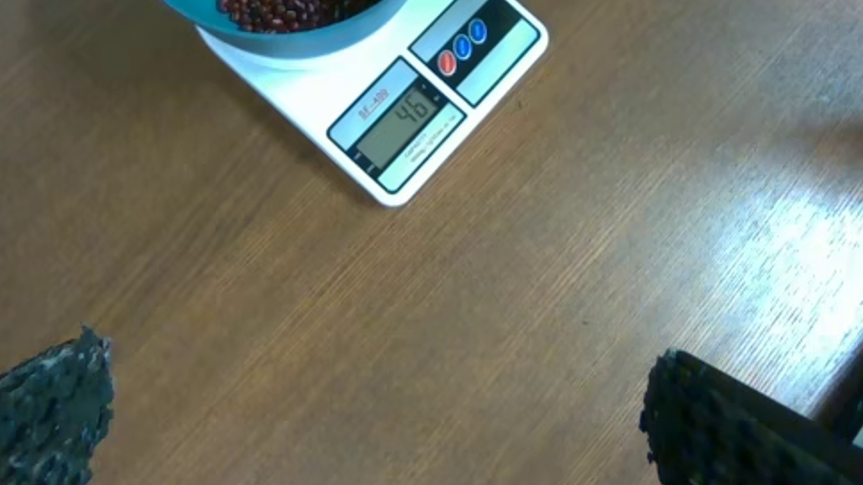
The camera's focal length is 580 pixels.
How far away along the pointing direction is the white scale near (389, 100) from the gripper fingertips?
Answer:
roughly 26.3 cm
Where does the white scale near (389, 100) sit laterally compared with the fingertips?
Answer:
right by 0.1 cm
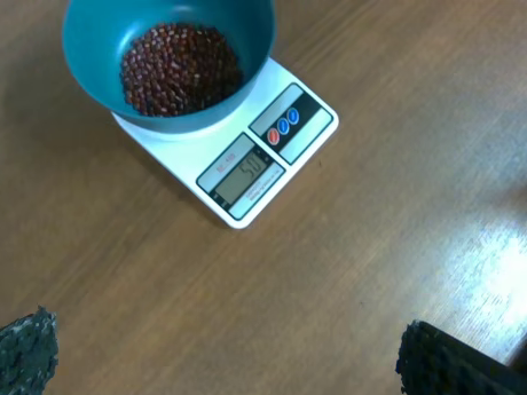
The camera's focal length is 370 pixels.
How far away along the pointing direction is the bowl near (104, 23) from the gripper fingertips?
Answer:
roughly 29.8 cm
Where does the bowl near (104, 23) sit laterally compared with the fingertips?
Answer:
left by 11.6 cm
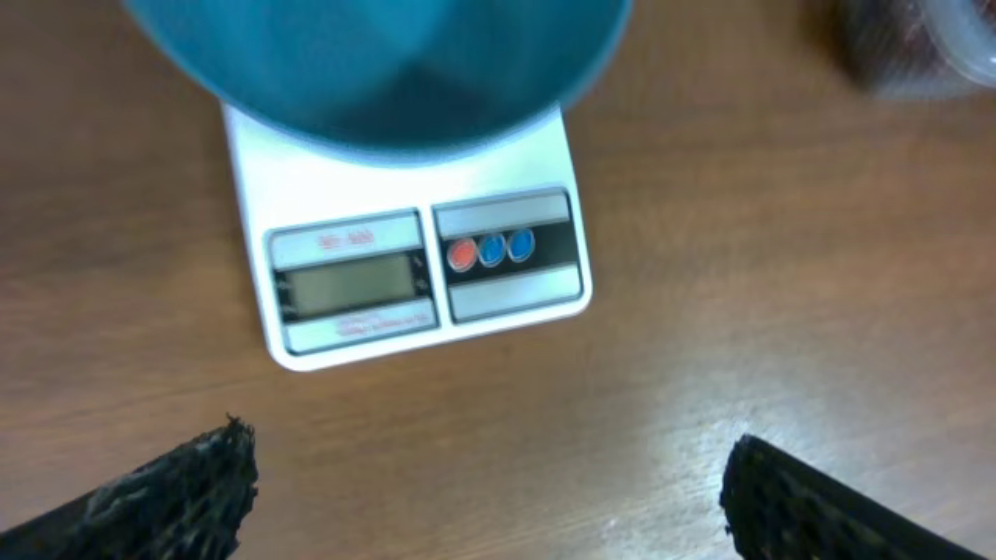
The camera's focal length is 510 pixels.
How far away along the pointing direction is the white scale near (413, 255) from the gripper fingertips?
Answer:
roughly 14.3 cm
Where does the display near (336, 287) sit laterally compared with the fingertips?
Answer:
left by 7.2 cm
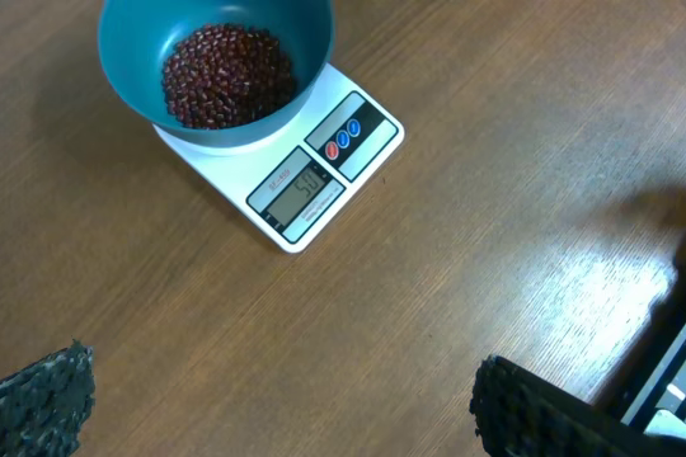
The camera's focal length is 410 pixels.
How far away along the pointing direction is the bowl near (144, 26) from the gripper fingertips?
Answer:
roughly 29.8 cm
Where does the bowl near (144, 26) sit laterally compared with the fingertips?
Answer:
left by 11.8 cm
